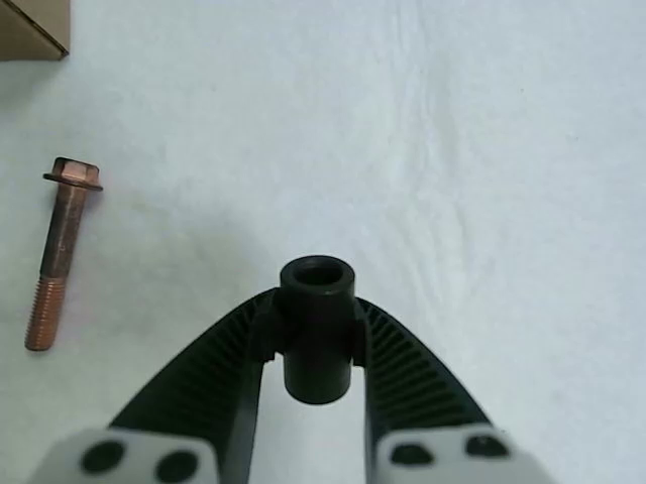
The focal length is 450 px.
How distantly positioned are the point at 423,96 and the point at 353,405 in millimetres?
127

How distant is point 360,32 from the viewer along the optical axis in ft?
0.61

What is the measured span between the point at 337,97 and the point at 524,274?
103 millimetres

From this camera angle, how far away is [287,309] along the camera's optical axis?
123mm

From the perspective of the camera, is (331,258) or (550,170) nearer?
(331,258)

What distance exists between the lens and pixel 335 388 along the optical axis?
0.13 meters

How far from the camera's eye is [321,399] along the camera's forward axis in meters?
0.14

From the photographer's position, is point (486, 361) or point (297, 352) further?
point (486, 361)

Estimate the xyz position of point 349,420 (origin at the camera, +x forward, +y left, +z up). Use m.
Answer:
(0.178, -0.007, -0.070)

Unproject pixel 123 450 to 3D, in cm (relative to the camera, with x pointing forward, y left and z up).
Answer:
(7.3, 3.3, -3.3)

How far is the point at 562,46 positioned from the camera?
184 millimetres

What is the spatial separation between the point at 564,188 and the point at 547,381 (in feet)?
0.25

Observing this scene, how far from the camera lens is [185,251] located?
182 millimetres

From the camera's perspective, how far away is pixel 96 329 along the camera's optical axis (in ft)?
0.59

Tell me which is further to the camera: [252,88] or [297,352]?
[252,88]

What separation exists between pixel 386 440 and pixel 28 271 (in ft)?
0.55

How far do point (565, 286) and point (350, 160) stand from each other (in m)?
0.10

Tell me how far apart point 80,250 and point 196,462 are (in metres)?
0.14

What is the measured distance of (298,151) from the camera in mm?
184

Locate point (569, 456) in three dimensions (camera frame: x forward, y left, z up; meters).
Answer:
(0.177, -0.093, -0.083)

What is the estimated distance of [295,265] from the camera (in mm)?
130
